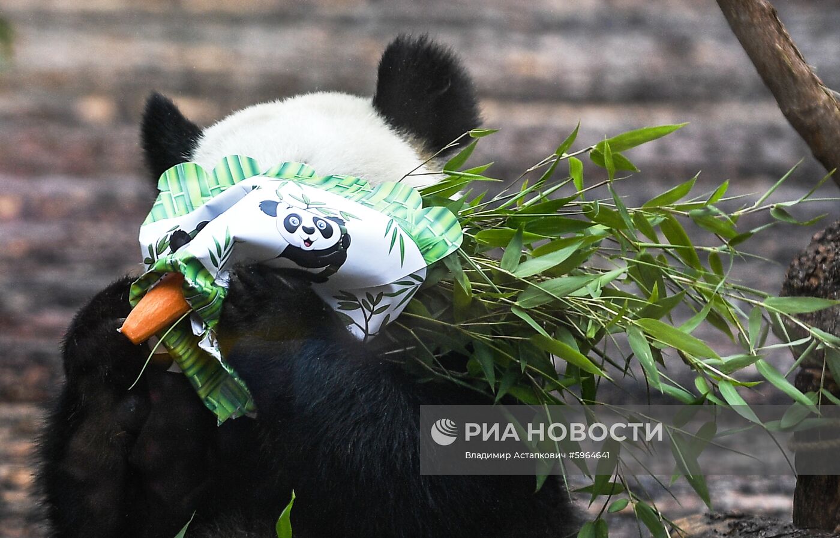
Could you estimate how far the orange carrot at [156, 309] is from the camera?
Approximately 98.9 cm.
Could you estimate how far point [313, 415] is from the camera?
Approximately 105.6 cm.
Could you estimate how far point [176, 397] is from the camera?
Approximately 114.9 cm.
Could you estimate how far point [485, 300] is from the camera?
Approximately 104.7 cm.
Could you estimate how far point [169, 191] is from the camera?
Approximately 104.8 cm.
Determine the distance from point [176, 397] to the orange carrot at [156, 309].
~18.8 cm
